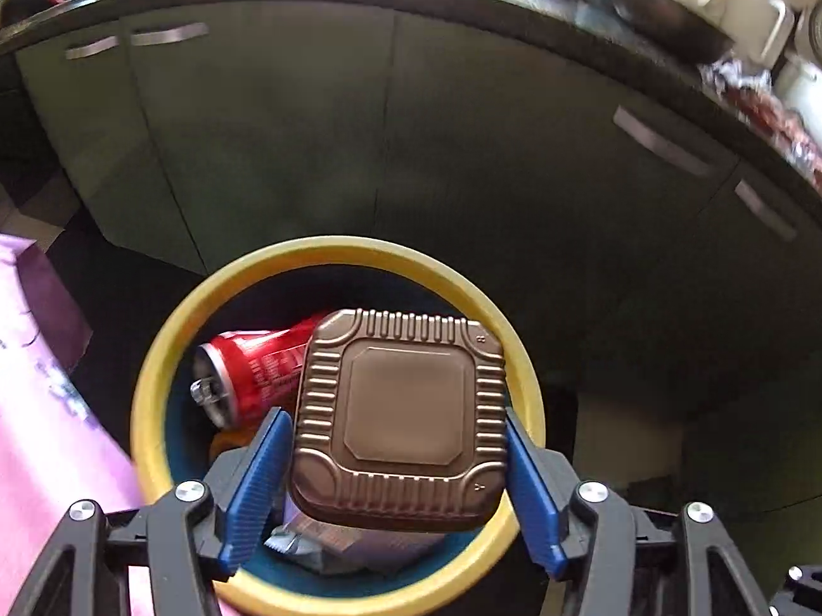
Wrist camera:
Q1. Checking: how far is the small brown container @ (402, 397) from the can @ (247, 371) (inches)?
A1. about 5.4 in

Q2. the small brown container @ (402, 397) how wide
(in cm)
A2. about 5.5 cm

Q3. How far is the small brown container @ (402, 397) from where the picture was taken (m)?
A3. about 0.099 m

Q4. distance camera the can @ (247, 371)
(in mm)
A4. about 207 mm

